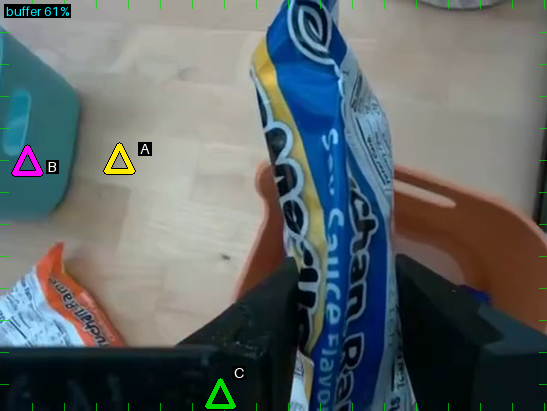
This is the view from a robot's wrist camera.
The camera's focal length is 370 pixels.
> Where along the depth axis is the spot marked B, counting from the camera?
267 mm
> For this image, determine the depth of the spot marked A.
314 mm
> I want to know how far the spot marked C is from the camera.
39 mm
